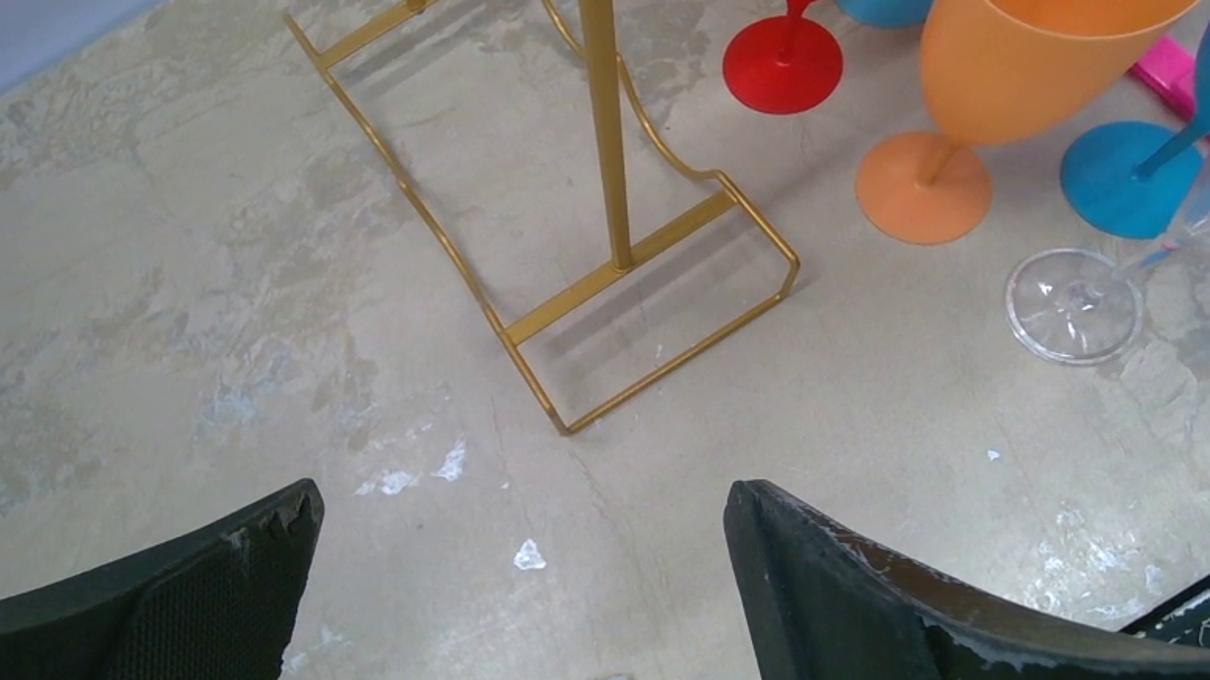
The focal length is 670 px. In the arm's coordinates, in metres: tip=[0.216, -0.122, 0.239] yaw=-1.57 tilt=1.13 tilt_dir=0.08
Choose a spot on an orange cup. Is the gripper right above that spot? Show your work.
Orange cup: pixel (1022, 58)
Where the gripper would land: (624, 547)
Error right in the picture ≈ 0.162 m
Error up in the picture ≈ 0.166 m
Picture right, in the arm's axes = (cos(yaw), sin(yaw)) = (cos(-1.57), sin(-1.57)) = (0.001, -1.000)
Picture up, in the arm's axes = (-sin(yaw), cos(yaw)) = (1.000, 0.001)
Move = error right * picture right + error up * picture up = 0.162 * (0.001, -1.000) + 0.166 * (1.000, 0.001) = (0.166, -0.162) m
Goal = tip + move = (0.216, -0.122) + (0.166, -0.162) = (0.382, -0.284) m
Distance to move = sqrt(0.166^2 + (-0.162)^2) = 0.232 m
Lined up (within 0.02 m)? 0.232 >= 0.02, so no
